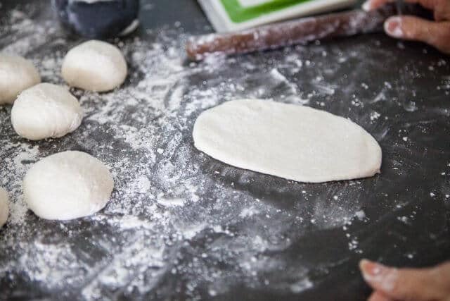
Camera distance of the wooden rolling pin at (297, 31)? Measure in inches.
33 in.
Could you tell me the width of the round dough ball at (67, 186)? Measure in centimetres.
8 cm.
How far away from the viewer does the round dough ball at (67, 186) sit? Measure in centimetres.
67 cm.
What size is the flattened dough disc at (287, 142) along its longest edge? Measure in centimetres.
19 cm.
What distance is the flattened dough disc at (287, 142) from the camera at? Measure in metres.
0.74 m.
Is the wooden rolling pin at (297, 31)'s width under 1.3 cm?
No.
